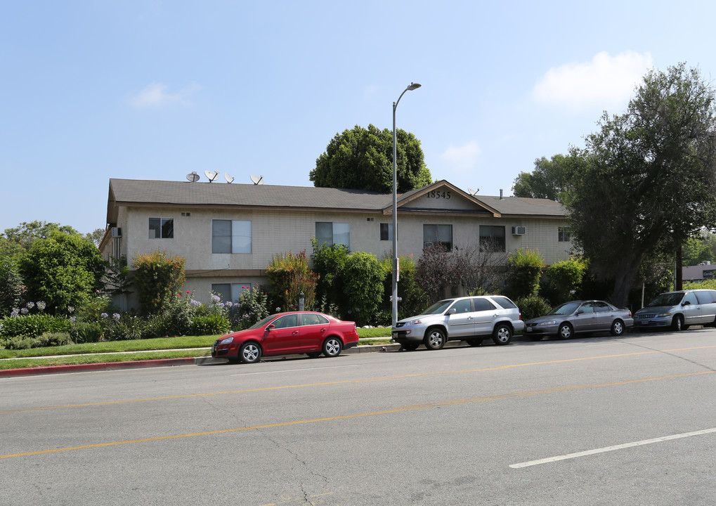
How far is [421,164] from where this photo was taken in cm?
4681

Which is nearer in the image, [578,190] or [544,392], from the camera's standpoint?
[544,392]

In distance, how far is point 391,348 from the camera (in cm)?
1900

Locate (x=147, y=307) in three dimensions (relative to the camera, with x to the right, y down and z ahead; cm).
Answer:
(-807, 208, 2247)

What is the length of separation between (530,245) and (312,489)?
1069 inches

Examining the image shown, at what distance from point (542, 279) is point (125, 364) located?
21092 millimetres

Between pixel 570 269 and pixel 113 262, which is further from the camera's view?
pixel 570 269

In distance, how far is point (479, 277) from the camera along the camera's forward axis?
26.1m

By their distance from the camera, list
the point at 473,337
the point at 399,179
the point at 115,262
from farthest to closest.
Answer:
1. the point at 399,179
2. the point at 115,262
3. the point at 473,337

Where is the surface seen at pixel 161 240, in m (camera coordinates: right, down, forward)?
(-8.01, -0.50, 24.00)

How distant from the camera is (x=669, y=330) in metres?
24.0

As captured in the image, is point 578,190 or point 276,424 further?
point 578,190

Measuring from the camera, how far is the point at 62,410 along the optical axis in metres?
8.80

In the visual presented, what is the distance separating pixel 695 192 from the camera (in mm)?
22875

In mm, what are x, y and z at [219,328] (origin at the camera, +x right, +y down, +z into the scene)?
(-5114, 2791, 21688)

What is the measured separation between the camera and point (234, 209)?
24906 mm

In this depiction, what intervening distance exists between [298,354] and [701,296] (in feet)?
57.0

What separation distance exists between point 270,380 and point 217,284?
13.8 m

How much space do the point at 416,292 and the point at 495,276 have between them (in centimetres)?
412

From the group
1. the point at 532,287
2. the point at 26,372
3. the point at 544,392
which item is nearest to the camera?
the point at 544,392

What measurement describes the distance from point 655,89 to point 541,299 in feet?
32.5

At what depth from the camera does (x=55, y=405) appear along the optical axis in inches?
365

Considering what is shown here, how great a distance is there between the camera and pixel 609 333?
2253 centimetres
